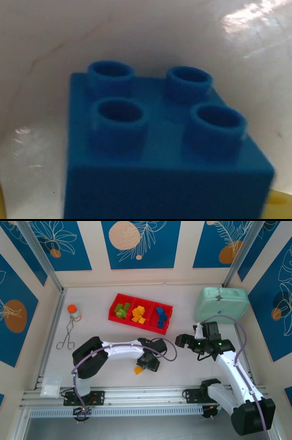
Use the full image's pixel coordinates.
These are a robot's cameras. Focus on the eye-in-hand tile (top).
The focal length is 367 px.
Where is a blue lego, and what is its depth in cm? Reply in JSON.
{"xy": [159, 188], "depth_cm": 5.4}
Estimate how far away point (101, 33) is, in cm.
7.6
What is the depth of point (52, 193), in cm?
9.2
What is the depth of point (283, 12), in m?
0.077
